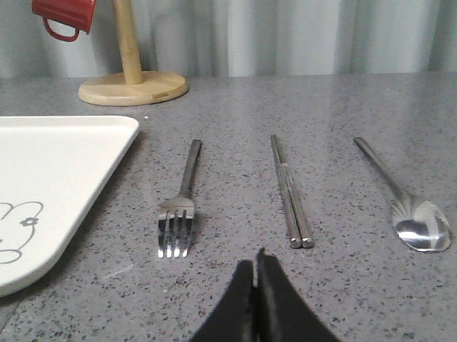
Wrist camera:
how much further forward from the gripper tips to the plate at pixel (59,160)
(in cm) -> About 24.4 centimetres
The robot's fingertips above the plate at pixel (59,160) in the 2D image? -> No
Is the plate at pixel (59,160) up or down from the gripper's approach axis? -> Down
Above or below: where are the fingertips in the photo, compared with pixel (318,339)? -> Above
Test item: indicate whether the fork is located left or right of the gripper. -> Left
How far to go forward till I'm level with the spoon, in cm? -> About 13.7 centimetres
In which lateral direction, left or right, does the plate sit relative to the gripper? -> Left
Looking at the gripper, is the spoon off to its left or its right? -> Right
